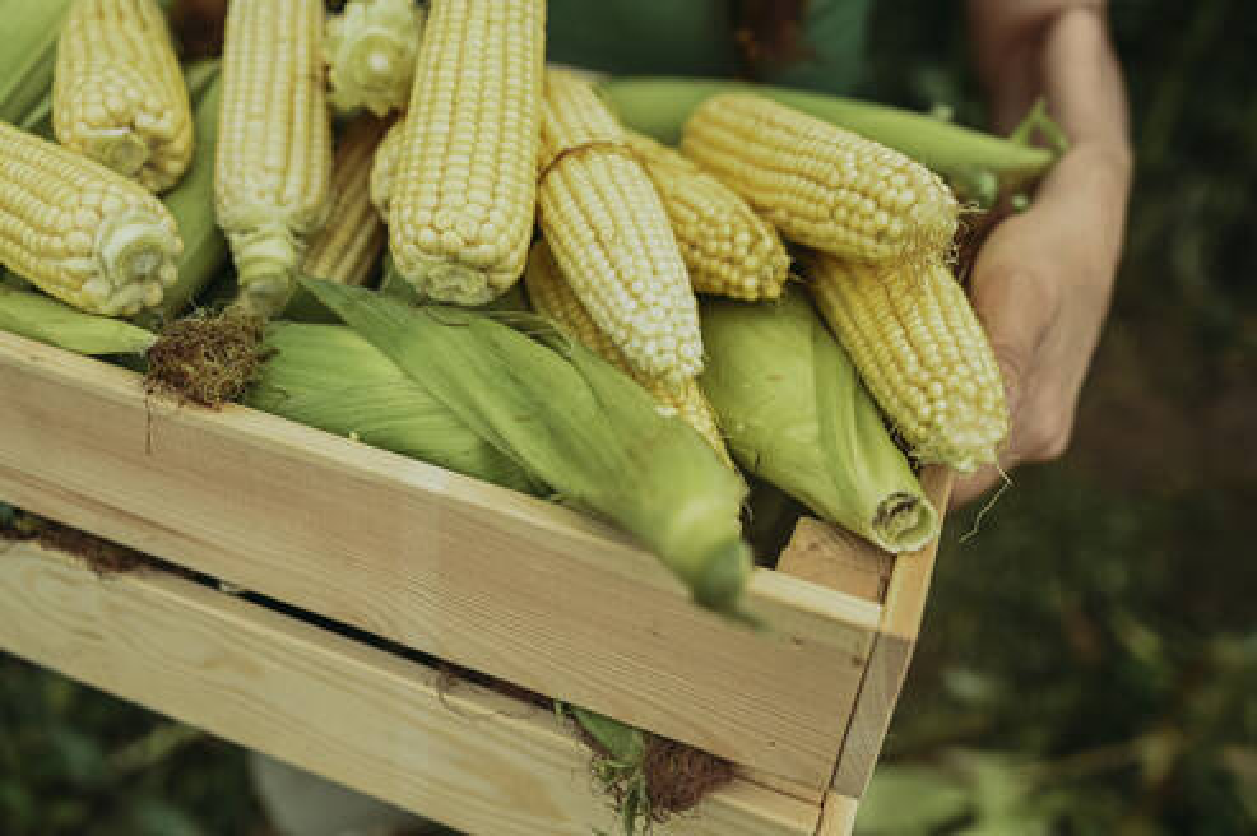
Q1. What's the depth of the green corn husk at [865, 118] in this frame?
A1. 28.5 inches

Q2. Could you tell me how far apart the green corn husk at [865, 118] and the point at [832, 294] really are?
A2. 5.3 inches

Q3. The point at [8, 67] — depth?
A3. 27.4 inches

